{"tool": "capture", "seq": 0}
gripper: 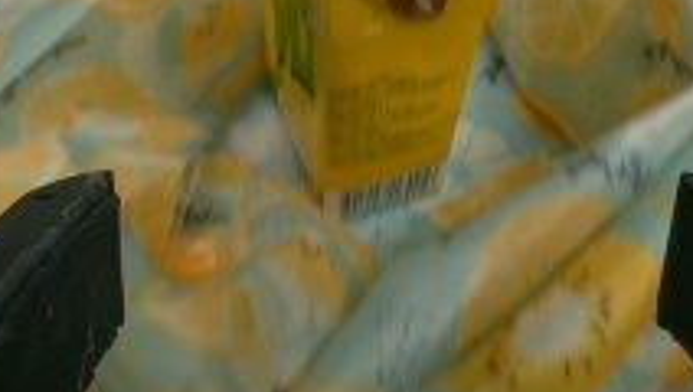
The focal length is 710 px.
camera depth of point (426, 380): 5 in
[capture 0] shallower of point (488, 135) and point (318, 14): point (318, 14)
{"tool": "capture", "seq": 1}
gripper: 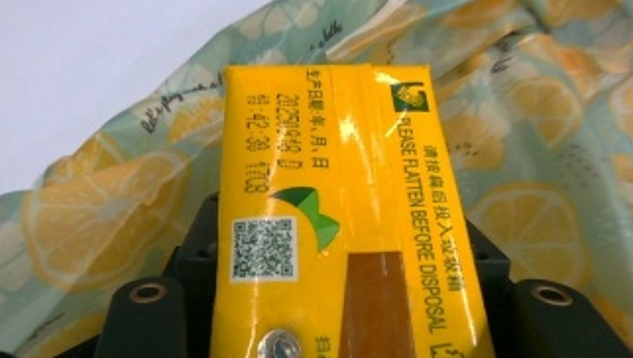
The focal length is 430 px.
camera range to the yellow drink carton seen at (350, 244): 3 in
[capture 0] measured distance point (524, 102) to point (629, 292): 5 in
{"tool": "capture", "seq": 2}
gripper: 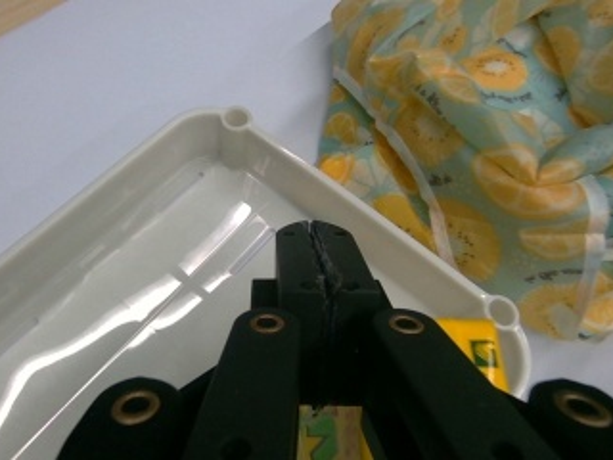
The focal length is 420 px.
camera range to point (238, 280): 9 in
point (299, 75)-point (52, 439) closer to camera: point (52, 439)
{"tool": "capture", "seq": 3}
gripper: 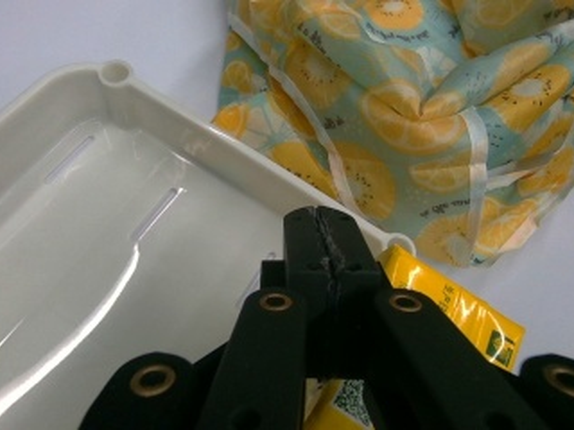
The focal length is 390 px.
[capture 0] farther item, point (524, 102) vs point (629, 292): point (524, 102)
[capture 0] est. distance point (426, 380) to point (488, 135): 5 in
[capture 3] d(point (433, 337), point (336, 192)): 6 in
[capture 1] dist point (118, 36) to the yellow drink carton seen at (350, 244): 9 in
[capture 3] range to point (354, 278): 3 in
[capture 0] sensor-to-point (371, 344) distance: 5 in
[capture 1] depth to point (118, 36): 9 in
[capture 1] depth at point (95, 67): 9 in
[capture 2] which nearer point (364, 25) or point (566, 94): point (364, 25)
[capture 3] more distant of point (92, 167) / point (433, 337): point (92, 167)
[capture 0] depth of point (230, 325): 5 in
